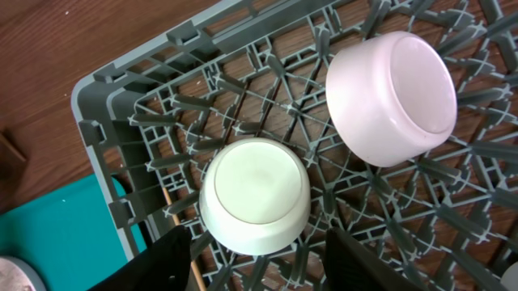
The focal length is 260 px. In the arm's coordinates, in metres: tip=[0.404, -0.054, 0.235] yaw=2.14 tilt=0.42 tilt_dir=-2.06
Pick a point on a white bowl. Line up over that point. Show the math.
White bowl: pixel (254, 197)
Spot straight below the gripper: (293, 171)
Gap right in the image ≈ -0.033 m
Gap up in the image ≈ -0.022 m
Image right, in the arm's axes = (cos(yaw), sin(yaw)) = (cos(2.14), sin(2.14)) = (-0.539, 0.842)
Image up, in the arm's axes = (-sin(yaw), cos(yaw)) = (-0.842, -0.539)
Move = gap right · image right + gap up · image up = -0.033 · (-0.539, 0.842) + (-0.022) · (-0.842, -0.539) = (0.036, -0.016) m
Goal = tip + move = (0.404, -0.054) + (0.036, -0.016) = (0.440, -0.070) m
Distance to move = √(0.036² + (-0.016)²) = 0.039 m
Lined up to begin with (within 0.02 m)? 0.039 ≥ 0.02, so no
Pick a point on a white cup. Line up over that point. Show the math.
White cup: pixel (391, 90)
Spot straight below the gripper: (293, 171)
Gap right in the image ≈ 0.072 m
Gap up in the image ≈ 0.068 m
Image right, in the arm's axes = (cos(yaw), sin(yaw)) = (cos(2.14), sin(2.14)) = (-0.539, 0.842)
Image up, in the arm's axes = (-sin(yaw), cos(yaw)) = (-0.842, -0.539)
Move = gap right · image right + gap up · image up = 0.072 · (-0.539, 0.842) + 0.068 · (-0.842, -0.539) = (-0.096, 0.024) m
Goal = tip + move = (0.404, -0.054) + (-0.096, 0.024) = (0.308, -0.030) m
Distance to move = √((-0.096)² + 0.024²) = 0.099 m
Lined up to begin with (within 0.02 m)? 0.099 ≥ 0.02, so no
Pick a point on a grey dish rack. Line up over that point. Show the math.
Grey dish rack: pixel (204, 60)
Spot straight below the gripper: (293, 171)
Gap right in the image ≈ -0.116 m
Gap up in the image ≈ 0.125 m
Image right, in the arm's axes = (cos(yaw), sin(yaw)) = (cos(2.14), sin(2.14)) = (-0.539, 0.842)
Image up, in the arm's axes = (-sin(yaw), cos(yaw)) = (-0.842, -0.539)
Move = gap right · image right + gap up · image up = -0.116 · (-0.539, 0.842) + 0.125 · (-0.842, -0.539) = (-0.043, -0.165) m
Goal = tip + move = (0.404, -0.054) + (-0.043, -0.165) = (0.361, -0.219) m
Distance to move = √((-0.043)² + (-0.165)²) = 0.171 m
Lined up to begin with (within 0.02 m)? 0.171 ≥ 0.02, so no
